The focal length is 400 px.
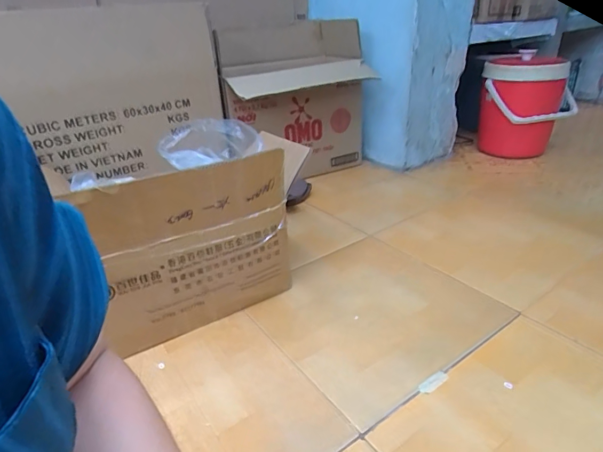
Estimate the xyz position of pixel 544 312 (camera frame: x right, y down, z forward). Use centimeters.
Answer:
(45.7, 16.3, 75.6)

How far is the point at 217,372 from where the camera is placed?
2.170 feet

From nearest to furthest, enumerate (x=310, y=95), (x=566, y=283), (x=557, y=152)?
1. (x=566, y=283)
2. (x=310, y=95)
3. (x=557, y=152)

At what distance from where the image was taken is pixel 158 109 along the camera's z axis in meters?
1.056

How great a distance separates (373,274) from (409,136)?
640 mm

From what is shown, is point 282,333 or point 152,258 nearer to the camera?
point 152,258

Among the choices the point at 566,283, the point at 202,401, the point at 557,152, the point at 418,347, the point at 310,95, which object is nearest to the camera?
the point at 202,401

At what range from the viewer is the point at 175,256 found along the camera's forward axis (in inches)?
26.61

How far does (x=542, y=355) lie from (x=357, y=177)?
0.845 metres

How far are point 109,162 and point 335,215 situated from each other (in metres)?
0.613

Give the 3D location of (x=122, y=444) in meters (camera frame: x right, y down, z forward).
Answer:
(-0.116, 0.142, 0.260)

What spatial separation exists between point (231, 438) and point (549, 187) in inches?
43.41

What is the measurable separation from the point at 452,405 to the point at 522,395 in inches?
4.30

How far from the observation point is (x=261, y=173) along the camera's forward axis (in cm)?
68.7

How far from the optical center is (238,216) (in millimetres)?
709

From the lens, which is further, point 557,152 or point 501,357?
point 557,152

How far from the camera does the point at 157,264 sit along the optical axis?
66.7 cm

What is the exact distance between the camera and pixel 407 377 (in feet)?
2.067

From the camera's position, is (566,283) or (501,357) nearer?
(501,357)

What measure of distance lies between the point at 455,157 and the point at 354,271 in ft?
2.538

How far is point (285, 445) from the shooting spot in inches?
21.11

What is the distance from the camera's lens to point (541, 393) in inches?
23.47

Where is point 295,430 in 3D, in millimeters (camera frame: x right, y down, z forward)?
(-8, 284, 557)
